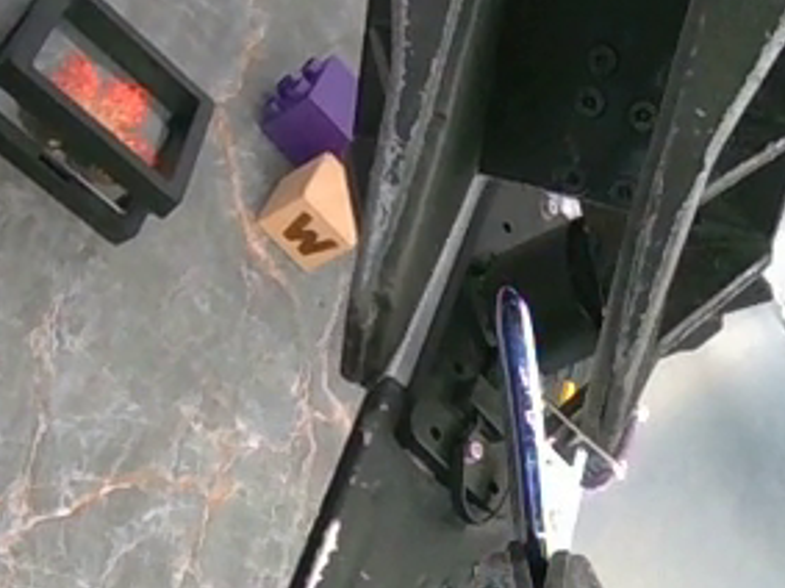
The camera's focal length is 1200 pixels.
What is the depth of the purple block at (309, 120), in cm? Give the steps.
Physical size ~ 4.0 cm
Endpoints: (309, 62), (309, 159)
Apparent size = 159 - 62 = 97 px
Distance from the camera = focal length * physical size / apparent size = 1200 * 4.0 / 97 = 49.5 cm
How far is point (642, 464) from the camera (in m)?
0.66
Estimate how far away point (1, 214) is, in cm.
38.7
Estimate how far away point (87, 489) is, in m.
0.38
